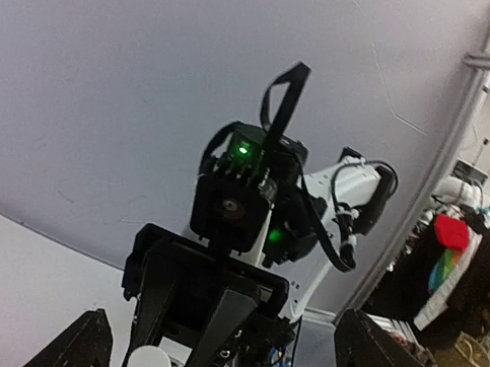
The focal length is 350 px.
How far does the white cap located at (149, 363) sit to either side of the jaws? Use mm. No need to be exact. Format: JSON Use signs: + is right.
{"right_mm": -29}
camera to the white cap located at (149, 363) distance pls
Use mm. No need to be exact. Format: JSON
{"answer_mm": 109}
In the wrist image, what vertical offset does the white cap located at (149, 363) have from the end effector's pointing axis? Use mm. No need to be exact. Format: JSON Use signs: + is down.
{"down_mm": 29}
